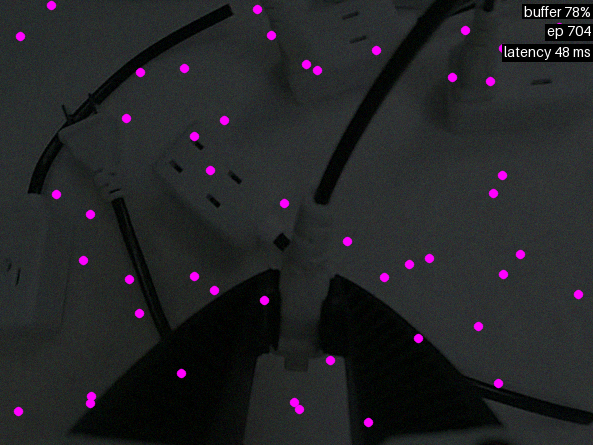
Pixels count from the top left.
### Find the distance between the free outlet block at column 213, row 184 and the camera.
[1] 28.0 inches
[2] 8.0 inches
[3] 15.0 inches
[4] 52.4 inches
[2] 8.0 inches

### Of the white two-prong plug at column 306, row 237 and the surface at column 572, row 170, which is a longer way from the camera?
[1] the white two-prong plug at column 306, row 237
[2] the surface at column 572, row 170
[2] the surface at column 572, row 170

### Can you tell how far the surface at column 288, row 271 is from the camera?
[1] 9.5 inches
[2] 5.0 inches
[2] 5.0 inches

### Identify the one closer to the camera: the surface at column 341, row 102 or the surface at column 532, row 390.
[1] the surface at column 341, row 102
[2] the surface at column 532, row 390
[2] the surface at column 532, row 390

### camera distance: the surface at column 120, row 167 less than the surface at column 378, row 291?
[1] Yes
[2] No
[2] No

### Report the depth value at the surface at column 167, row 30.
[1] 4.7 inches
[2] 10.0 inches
[2] 10.0 inches

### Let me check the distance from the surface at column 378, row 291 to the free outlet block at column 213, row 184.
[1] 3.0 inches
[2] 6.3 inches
[1] 3.0 inches

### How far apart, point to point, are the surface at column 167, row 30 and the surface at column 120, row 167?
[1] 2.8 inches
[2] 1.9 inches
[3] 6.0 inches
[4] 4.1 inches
[1] 2.8 inches

